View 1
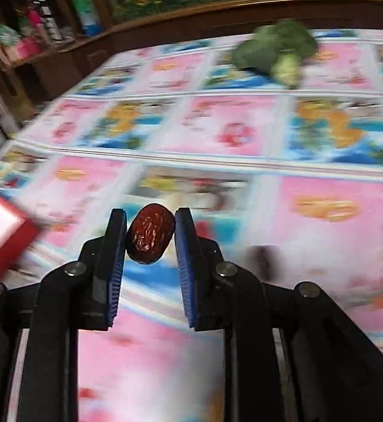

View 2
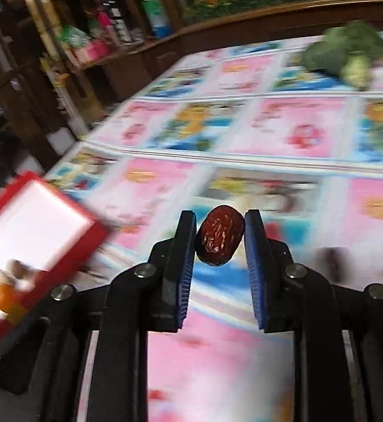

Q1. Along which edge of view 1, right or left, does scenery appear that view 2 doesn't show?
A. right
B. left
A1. A

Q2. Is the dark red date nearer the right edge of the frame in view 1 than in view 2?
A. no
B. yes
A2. A

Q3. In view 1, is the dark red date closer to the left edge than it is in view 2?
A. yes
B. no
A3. A

